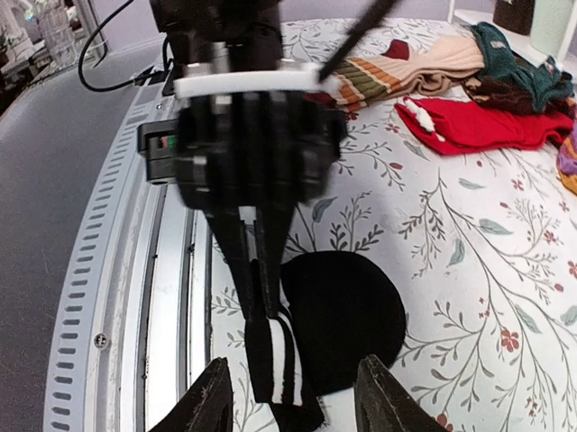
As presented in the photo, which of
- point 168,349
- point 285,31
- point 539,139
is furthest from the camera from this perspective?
point 285,31

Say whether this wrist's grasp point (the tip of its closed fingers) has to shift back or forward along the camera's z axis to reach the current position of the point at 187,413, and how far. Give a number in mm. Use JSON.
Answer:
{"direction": "back", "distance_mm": 33}

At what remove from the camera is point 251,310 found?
0.499 ft

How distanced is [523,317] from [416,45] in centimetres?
43.2

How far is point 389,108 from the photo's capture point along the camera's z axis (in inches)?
11.84

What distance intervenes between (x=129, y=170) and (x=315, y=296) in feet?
0.711

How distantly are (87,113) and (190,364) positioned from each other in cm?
39.2

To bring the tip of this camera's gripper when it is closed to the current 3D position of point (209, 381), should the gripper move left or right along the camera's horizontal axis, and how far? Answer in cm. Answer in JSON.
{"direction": "left", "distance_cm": 2.4}

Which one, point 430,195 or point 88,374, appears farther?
point 430,195

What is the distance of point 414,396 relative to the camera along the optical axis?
0.458 feet

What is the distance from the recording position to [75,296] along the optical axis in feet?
0.623

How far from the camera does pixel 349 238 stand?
20.8 centimetres

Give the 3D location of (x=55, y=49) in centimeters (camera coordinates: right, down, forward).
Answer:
(-58.7, -41.3, 53.5)

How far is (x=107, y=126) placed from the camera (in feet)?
1.087

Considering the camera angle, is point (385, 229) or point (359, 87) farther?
point (359, 87)

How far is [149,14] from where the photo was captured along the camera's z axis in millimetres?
500

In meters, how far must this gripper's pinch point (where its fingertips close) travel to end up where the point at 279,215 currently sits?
0.068

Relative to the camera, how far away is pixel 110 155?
292 mm

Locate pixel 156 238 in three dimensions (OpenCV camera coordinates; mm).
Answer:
(-102, 19, 220)

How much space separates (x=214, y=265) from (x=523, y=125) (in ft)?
1.105

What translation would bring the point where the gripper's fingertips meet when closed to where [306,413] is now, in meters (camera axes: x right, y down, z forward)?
(0.007, 0.051, 0.042)

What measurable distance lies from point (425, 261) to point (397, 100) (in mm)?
199

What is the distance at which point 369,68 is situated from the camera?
12.75 inches

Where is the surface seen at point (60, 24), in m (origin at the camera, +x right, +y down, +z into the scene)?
(-0.563, -0.466, 0.507)

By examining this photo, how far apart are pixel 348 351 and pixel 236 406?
7.0 cm

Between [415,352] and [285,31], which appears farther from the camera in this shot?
[285,31]

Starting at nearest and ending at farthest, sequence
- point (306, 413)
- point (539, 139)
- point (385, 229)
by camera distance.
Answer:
point (306, 413)
point (385, 229)
point (539, 139)
